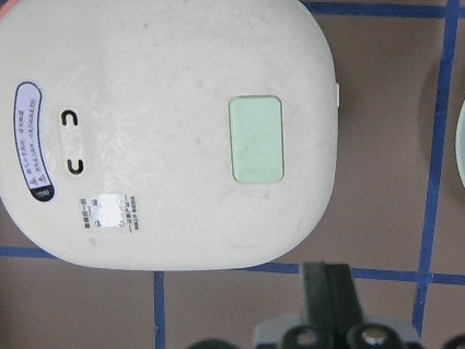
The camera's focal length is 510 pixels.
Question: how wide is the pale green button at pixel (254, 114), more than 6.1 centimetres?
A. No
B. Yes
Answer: A.

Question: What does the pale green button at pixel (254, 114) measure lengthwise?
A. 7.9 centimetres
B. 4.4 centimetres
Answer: B.

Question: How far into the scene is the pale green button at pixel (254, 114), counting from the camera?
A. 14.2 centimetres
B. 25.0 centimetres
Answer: B.

